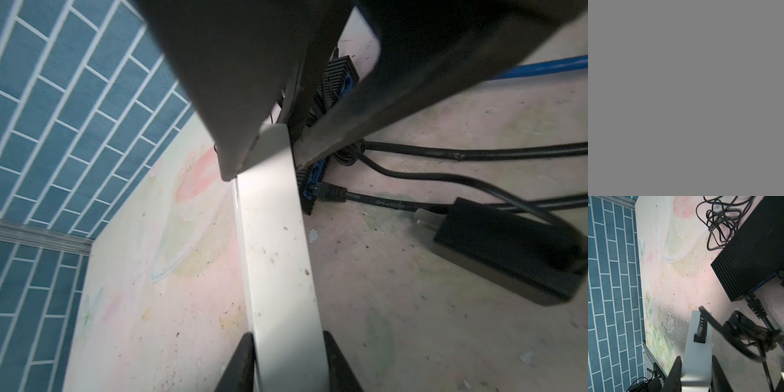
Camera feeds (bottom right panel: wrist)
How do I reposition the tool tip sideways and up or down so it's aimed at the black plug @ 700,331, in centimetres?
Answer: Move 0.6 cm to the right and 2.5 cm up.
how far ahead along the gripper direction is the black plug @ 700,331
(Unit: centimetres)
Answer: It's 0.7 cm.
